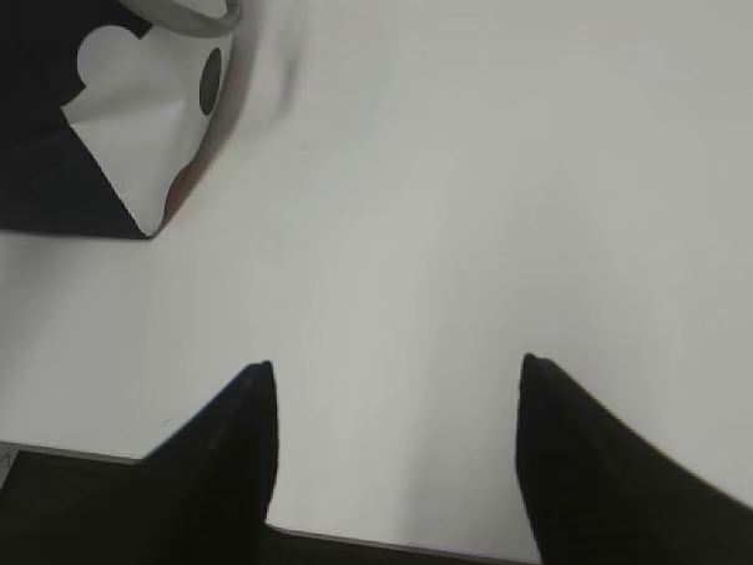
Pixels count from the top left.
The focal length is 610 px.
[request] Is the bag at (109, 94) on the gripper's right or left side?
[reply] Left.
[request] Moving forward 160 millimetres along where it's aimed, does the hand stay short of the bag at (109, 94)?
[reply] Yes.
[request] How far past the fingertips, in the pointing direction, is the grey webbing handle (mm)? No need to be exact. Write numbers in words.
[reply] Three hundred nine millimetres.
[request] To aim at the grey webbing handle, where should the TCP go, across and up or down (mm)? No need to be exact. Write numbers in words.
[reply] Left one hundred twenty-one millimetres, up fifty-eight millimetres.
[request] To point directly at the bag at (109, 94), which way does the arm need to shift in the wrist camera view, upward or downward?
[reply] Up.
